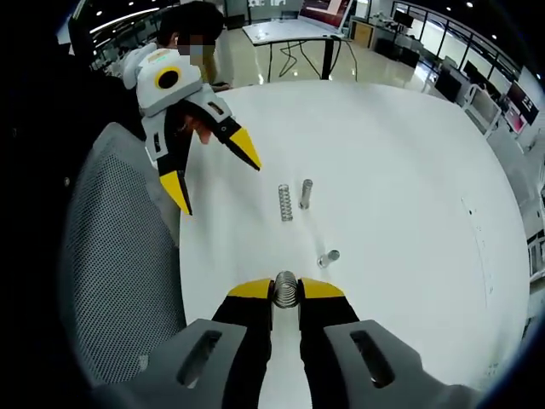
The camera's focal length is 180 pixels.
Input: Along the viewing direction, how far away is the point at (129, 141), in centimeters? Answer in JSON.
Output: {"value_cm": 19.4}
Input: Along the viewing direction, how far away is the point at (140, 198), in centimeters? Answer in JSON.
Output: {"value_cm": 21.3}
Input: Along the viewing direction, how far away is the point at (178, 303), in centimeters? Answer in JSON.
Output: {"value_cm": 21.7}
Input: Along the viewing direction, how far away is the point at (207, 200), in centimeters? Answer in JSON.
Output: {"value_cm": 27.3}
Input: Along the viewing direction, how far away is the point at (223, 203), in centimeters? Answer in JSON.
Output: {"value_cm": 26.9}
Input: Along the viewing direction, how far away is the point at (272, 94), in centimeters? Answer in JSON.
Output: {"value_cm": 40.8}
